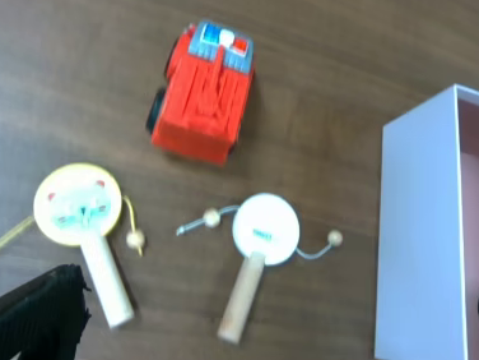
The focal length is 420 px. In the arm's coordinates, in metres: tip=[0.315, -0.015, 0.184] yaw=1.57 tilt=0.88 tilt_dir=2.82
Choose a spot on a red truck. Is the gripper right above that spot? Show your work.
Red truck: at (205, 92)
Going straight down, the gripper lands at: (172, 292)
Offset right in the image: about -0.001 m
Offset up in the image: about 0.111 m
Image right, in the arm's axes = (cos(yaw), sin(yaw)) = (cos(1.57), sin(1.57)) = (0.001, 1.000)
Image up, in the arm's axes = (-sin(yaw), cos(yaw)) = (-1.000, 0.001)
Move = offset right * image right + offset up * image up = -0.001 * (0.001, 1.000) + 0.111 * (-1.000, 0.001) = (-0.111, -0.001) m
Target = tip + move = (0.315, -0.015) + (-0.111, -0.001) = (0.204, -0.016) m
Distance to move = sqrt((-0.111)^2 + (-0.001)^2) = 0.111 m
Lined up (within 0.02 m)? 0.111 >= 0.02, so no
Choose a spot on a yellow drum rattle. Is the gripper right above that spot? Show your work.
Yellow drum rattle: at (79, 210)
Going straight down, the gripper lands at: (172, 292)
Offset right in the image: about -0.063 m
Offset up in the image: about 0.047 m
Image right, in the arm's axes = (cos(yaw), sin(yaw)) = (cos(1.57), sin(1.57)) = (0.001, 1.000)
Image up, in the arm's axes = (-sin(yaw), cos(yaw)) = (-1.000, 0.001)
Move = offset right * image right + offset up * image up = -0.063 * (0.001, 1.000) + 0.047 * (-1.000, 0.001) = (-0.047, -0.063) m
Target = tip + move = (0.315, -0.015) + (-0.047, -0.063) = (0.268, -0.078) m
Distance to move = sqrt((-0.047)^2 + (-0.063)^2) = 0.079 m
Lined up (within 0.02 m)? 0.079 >= 0.02, so no
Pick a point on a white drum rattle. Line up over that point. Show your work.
White drum rattle: at (263, 227)
Going straight down, the gripper lands at: (172, 292)
Offset right in the image: about 0.058 m
Offset up in the image: about 0.045 m
Image right, in the arm's axes = (cos(yaw), sin(yaw)) = (cos(1.57), sin(1.57)) = (0.001, 1.000)
Image up, in the arm's axes = (-sin(yaw), cos(yaw)) = (-1.000, 0.001)
Move = offset right * image right + offset up * image up = 0.058 * (0.001, 1.000) + 0.045 * (-1.000, 0.001) = (-0.045, 0.058) m
Target = tip + move = (0.315, -0.015) + (-0.045, 0.058) = (0.270, 0.043) m
Distance to move = sqrt((-0.045)^2 + 0.058^2) = 0.073 m
Lined up before the move (within 0.02 m)? 0.073 >= 0.02, so no
